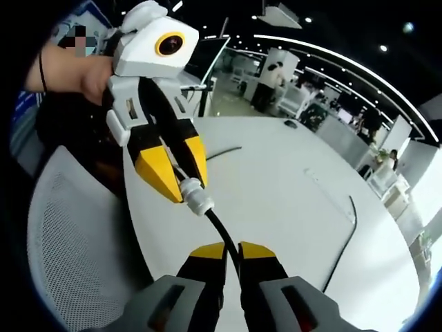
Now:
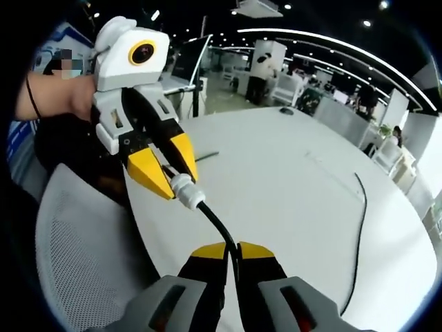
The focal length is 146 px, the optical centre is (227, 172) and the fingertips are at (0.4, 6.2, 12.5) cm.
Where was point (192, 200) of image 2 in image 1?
[202, 207]
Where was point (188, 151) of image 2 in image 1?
[201, 155]
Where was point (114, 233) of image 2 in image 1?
[107, 223]
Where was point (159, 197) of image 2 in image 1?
[165, 198]
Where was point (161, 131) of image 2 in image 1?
[176, 130]
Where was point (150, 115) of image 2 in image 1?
[166, 111]
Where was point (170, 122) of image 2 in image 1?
[186, 122]
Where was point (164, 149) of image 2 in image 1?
[176, 149]
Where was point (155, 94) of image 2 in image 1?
[172, 90]
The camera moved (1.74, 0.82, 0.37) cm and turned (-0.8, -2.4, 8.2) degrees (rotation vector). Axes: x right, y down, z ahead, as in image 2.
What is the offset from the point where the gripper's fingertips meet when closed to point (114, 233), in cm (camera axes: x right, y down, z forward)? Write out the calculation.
Same point in image 1: (107, 223)
Lens distortion: too large to triangulate
Depth ≈ 21.8 cm
Right of the camera ≈ -23.8 cm
Down from the camera ≈ 12.9 cm
From the fingertips = (right, down, depth) - fingertips = (-23.8, 12.9, 21.8) - (0.4, 6.2, 12.5) = (-24.2, 6.7, 9.3) cm
If I closed now, would that point be between the fingertips? no
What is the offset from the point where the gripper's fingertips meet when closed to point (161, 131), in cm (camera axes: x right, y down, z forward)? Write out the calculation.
Same point in image 1: (176, 130)
Lens distortion: too large to triangulate
Depth ≈ 13.1 cm
Right of the camera ≈ -6.6 cm
Down from the camera ≈ -4.0 cm
From the fingertips = (right, down, depth) - fingertips = (-6.6, -4.0, 13.1) - (0.4, 6.2, 12.5) = (-7.0, -10.2, 0.6) cm
If I closed now, would that point be between the fingertips? no
